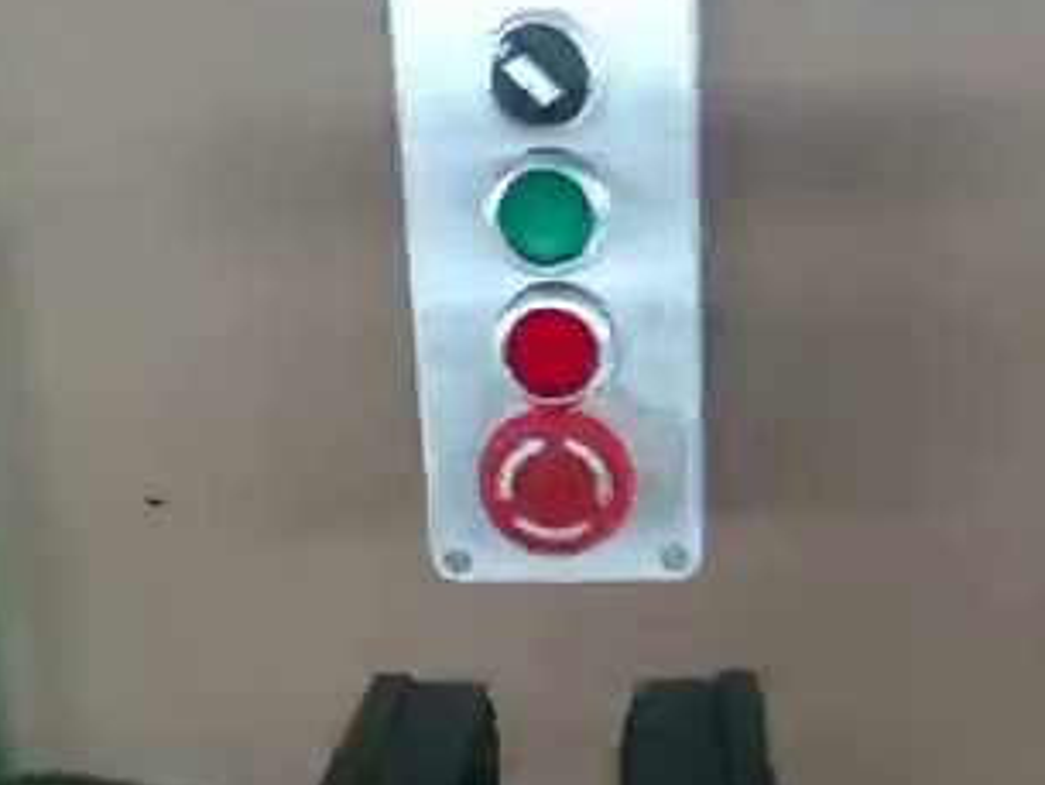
Could you tell me the width of the red emergency stop button at <556, 471>?
(A) 23.1 cm
(B) 12.6 cm
(C) 6.9 cm
(D) 3.8 cm
(D)

